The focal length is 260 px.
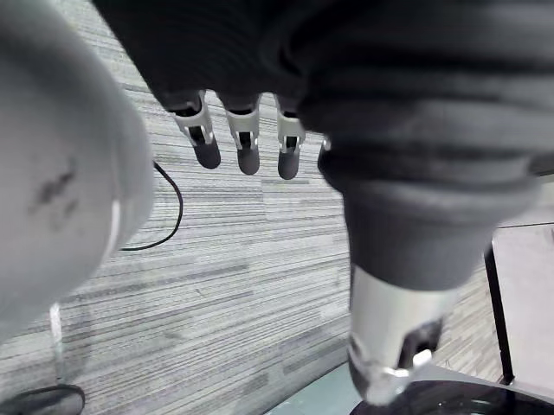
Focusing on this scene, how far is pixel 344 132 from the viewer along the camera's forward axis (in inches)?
2.19

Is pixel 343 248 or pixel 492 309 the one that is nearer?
pixel 343 248

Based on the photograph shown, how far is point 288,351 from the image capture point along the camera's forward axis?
72.5 cm

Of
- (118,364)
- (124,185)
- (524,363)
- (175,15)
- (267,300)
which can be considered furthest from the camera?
(524,363)

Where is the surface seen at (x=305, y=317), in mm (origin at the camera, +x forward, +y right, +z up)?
(769, 62, -296)

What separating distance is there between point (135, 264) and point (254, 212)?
0.304 metres

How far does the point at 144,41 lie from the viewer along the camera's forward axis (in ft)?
0.221

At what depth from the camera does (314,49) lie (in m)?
0.050

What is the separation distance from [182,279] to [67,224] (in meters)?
0.497

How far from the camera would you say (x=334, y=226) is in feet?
2.881

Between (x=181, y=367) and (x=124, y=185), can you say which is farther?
(x=181, y=367)

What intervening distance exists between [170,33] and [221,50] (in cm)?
1.2

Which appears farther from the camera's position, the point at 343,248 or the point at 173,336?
the point at 343,248

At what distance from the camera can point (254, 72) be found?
68 mm

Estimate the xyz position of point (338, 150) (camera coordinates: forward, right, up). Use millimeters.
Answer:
(60, 12, 15)

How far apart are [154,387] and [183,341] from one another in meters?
0.094

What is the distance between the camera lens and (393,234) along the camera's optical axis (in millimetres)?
60

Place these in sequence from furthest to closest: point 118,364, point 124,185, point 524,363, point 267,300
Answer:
point 524,363, point 267,300, point 118,364, point 124,185

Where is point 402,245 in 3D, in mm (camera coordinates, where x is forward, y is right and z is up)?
(61, 27, -7)

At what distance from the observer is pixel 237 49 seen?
2.42 inches

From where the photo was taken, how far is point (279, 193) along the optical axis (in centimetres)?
76.8

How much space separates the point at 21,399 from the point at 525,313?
1997mm

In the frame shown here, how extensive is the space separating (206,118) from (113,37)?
62.9 cm
